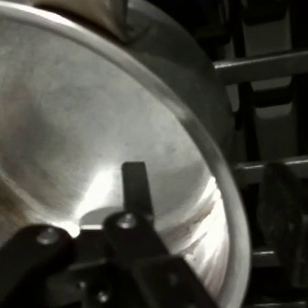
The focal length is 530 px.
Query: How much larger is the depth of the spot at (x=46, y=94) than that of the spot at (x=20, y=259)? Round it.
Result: Around 12 cm deeper.
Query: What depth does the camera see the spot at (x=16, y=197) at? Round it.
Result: 26 cm from the camera.
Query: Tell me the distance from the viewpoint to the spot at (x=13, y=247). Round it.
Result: 11 cm, roughly.
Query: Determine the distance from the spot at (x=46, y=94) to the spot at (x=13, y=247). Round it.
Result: About 13 cm, straight-line.
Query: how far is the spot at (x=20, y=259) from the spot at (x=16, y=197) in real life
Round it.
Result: About 15 cm.
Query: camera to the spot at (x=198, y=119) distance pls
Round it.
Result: Roughly 13 cm.
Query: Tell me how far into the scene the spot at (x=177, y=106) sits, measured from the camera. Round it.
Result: Roughly 13 cm.
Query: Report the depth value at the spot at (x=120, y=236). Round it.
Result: Maybe 12 cm.
